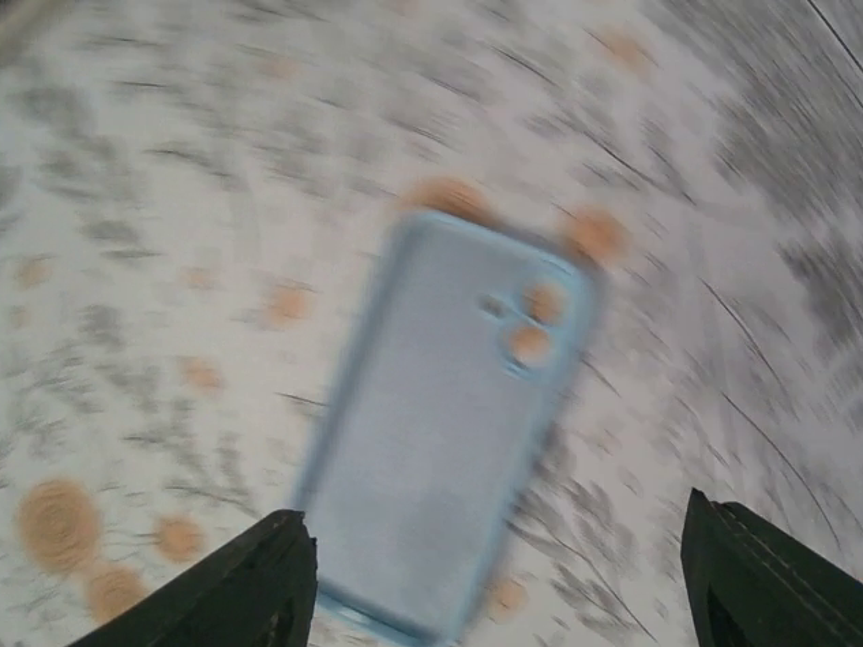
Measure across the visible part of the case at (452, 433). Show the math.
Real size ≈ 8.2 cm
Endpoints: (332, 386), (531, 465)
Size in the image = √((531 - 332)² + (465 - 386)²) = 214 px
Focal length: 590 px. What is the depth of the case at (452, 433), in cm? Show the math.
Depth = focal length · real size / size in the image = 590 · 8.2 / 214 = 22.6 cm
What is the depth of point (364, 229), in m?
0.223
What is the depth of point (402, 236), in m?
0.221
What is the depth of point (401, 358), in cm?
22.1
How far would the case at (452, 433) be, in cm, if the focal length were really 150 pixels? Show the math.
Depth = focal length · real size / size in the image = 150 · 8.2 / 214 = 5.7 cm
